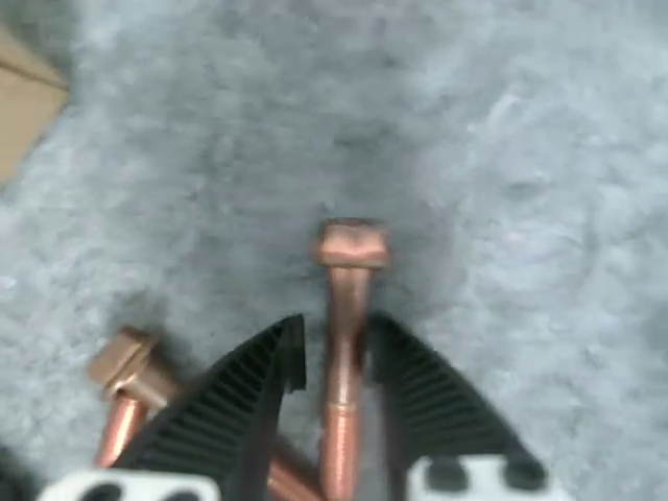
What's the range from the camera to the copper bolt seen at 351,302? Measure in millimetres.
112
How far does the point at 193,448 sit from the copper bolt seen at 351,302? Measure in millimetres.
46
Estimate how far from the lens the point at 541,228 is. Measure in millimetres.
123
